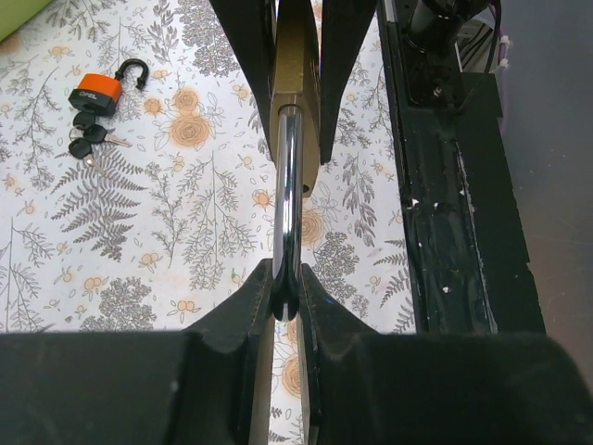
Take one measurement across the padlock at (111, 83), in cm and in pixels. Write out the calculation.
Real size ~ 9.3 cm
Opposite edges: (81, 110), (139, 60)
Size in the image = sqrt((139 - 81)**2 + (110 - 60)**2) = 77 px
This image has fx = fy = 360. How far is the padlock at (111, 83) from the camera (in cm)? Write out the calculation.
Depth = focal length * real size / size in the image = 360 * 9.3 / 77 = 43.5 cm
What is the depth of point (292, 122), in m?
0.11
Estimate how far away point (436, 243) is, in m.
0.39
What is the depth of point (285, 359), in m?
0.34
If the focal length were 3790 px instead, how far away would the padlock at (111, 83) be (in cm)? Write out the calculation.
Depth = focal length * real size / size in the image = 3790 * 9.3 / 77 = 457.8 cm
